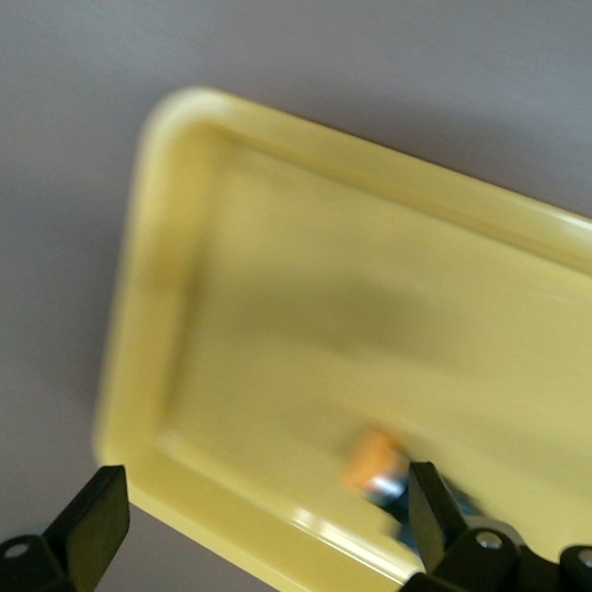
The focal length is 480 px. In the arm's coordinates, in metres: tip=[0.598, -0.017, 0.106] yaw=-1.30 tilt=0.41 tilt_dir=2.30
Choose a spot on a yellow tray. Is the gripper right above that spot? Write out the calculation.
Yellow tray: pixel (326, 286)
Going straight down, the gripper lands at: (348, 355)
Error right in the picture: about -0.013 m
Error up in the picture: about 0.037 m
Picture right, in the arm's axes = (cos(yaw), sin(yaw)) = (cos(-1.30), sin(-1.30)) = (0.267, -0.964)
Picture up, in the arm's axes = (-sin(yaw), cos(yaw)) = (0.964, 0.267)
Move = error right * picture right + error up * picture up = -0.013 * (0.267, -0.964) + 0.037 * (0.964, 0.267) = (0.032, 0.022) m
Goal = tip + move = (0.598, -0.017) + (0.032, 0.022) = (0.630, 0.005) m
Length of the move = sqrt(0.032^2 + 0.022^2) = 0.039 m
Lined up (within 0.02 m)? 0.039 >= 0.02, so no
